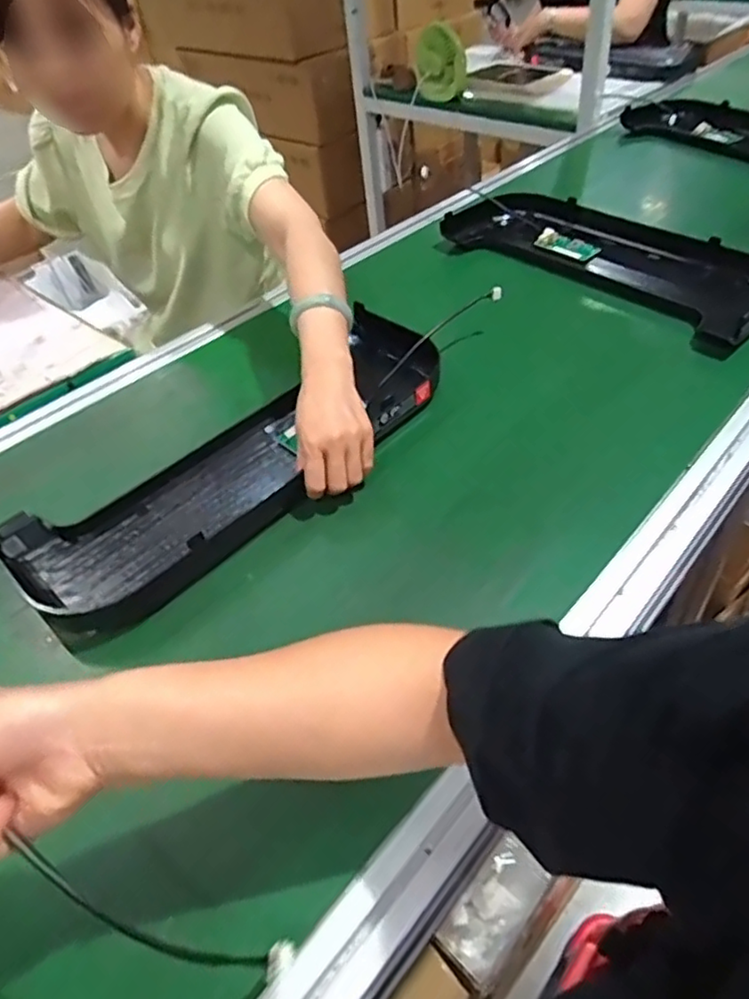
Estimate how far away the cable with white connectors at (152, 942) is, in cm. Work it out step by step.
Endpoints: (8, 844), (293, 957)
Physical span ≈ 16.0 cm
Apparent span = √((293 − 8)² + (957 − 844)²) = 307 px
Focal length ≈ 630 px
Depth = focal length × physical span / apparent span = 630 × 16.0 / 307 = 32.8 cm
